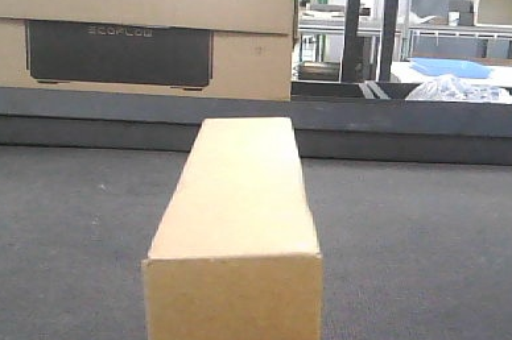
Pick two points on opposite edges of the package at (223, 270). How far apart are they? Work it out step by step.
Actual span ~ 5.5 cm
Endpoints: (142, 277), (323, 263)
Span in the image = sqrt((323 - 142)**2 + (277 - 263)**2) = 182 px
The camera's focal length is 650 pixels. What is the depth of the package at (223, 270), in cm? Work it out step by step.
Distance from the camera = focal length * actual span / span in the image = 650 * 5.5 / 182 = 19.6 cm
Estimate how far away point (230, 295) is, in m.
0.200
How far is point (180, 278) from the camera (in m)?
0.196
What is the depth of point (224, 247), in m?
0.203
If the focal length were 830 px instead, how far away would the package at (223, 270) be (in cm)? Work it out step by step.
Distance from the camera = focal length * actual span / span in the image = 830 * 5.5 / 182 = 25.1 cm
